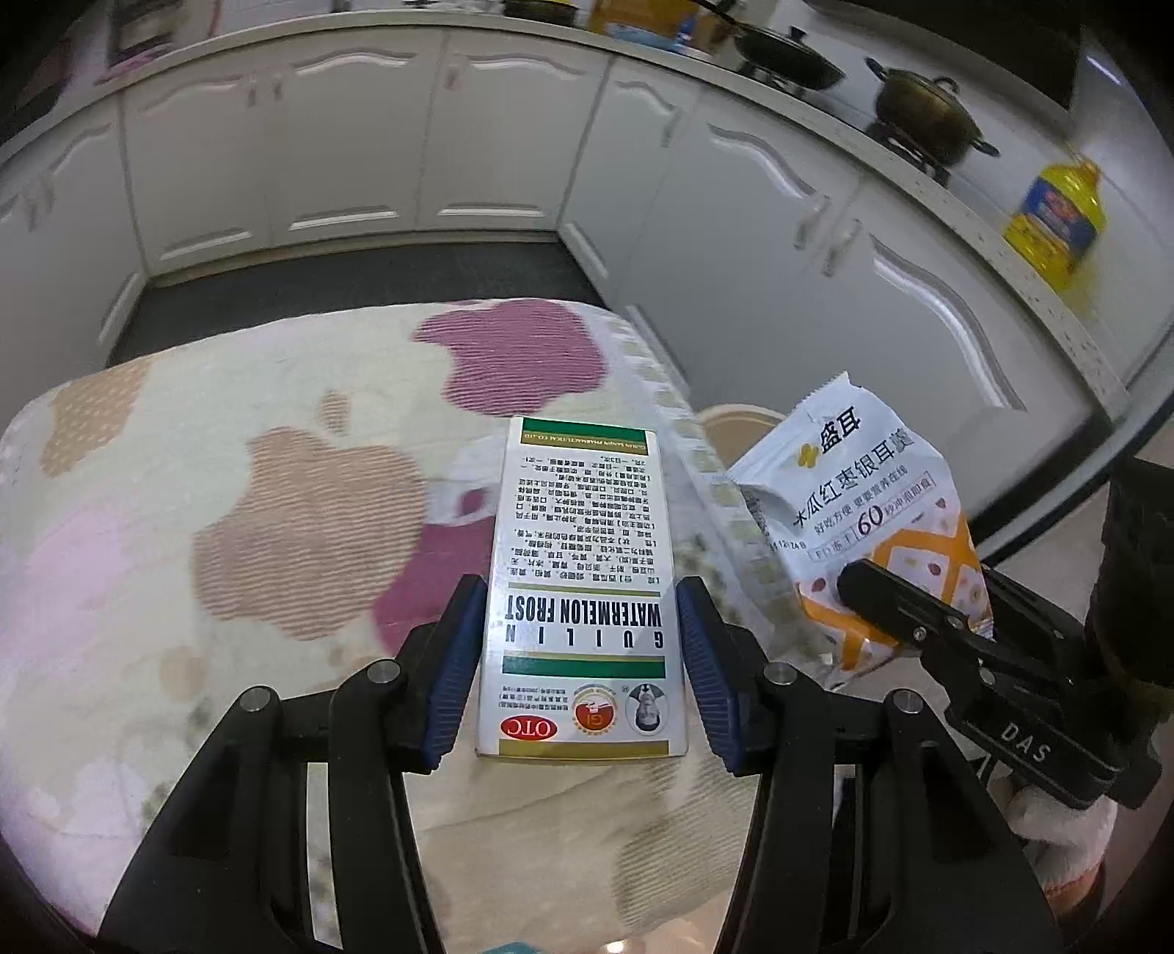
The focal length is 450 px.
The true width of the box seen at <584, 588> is 1.9 inches.
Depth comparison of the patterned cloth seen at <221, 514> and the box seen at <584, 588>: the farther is the patterned cloth.
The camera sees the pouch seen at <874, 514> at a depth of 5.9 inches.
